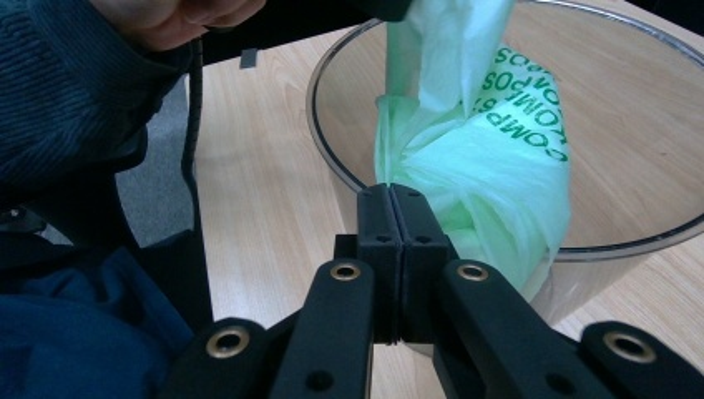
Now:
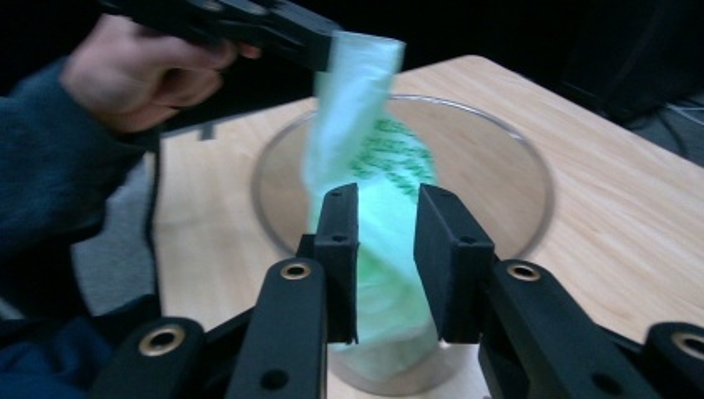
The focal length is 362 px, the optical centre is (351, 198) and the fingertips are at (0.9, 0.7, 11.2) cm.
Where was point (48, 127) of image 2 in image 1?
[66, 36]
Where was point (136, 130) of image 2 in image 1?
[166, 49]
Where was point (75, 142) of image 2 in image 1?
[98, 56]
